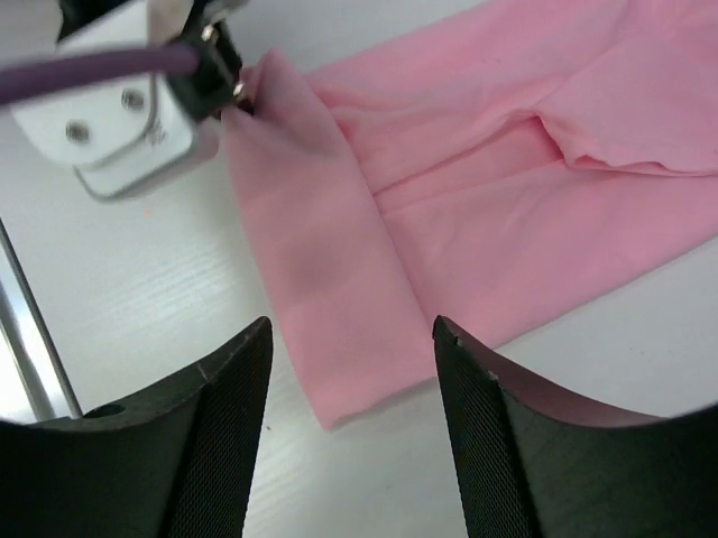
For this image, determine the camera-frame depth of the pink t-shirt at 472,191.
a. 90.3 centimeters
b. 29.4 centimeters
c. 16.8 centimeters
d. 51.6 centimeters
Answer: b.
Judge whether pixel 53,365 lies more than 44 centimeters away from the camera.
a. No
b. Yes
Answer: a.
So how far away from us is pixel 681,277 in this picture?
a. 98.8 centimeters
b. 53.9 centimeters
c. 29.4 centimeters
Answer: c.
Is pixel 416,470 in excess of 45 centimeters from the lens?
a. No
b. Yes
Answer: a.
